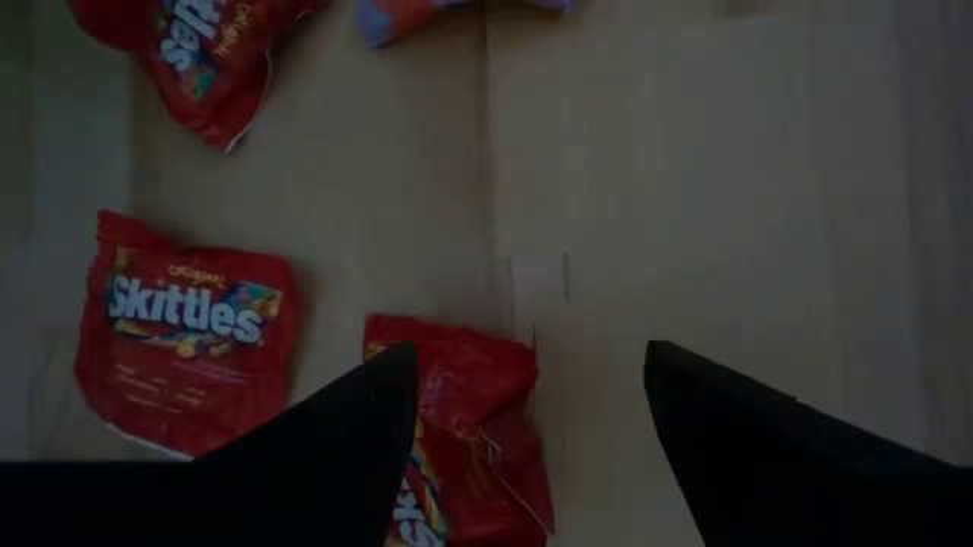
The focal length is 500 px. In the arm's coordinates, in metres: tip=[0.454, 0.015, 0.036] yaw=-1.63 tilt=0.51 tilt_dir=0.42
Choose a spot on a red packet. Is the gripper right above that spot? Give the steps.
Red packet: pixel (464, 442)
Going straight down, the gripper lands at: (558, 350)
Gap right in the picture: about -0.023 m
Gap up in the picture: about -0.023 m
Picture right, in the arm's axes = (cos(yaw), sin(yaw)) = (cos(-1.63), sin(-1.63)) = (-0.059, -0.998)
Picture up, in the arm's axes = (-sin(yaw), cos(yaw)) = (0.998, -0.059)
Move = gap right * picture right + gap up * picture up = -0.023 * (-0.059, -0.998) + (-0.023) * (0.998, -0.059) = (-0.022, 0.024) m
Goal = tip + move = (0.454, 0.015) + (-0.022, 0.024) = (0.432, 0.039) m
Distance to move = sqrt((-0.022)^2 + 0.024^2) = 0.033 m
Lined up (within 0.02 m)? 0.033 >= 0.02, so no
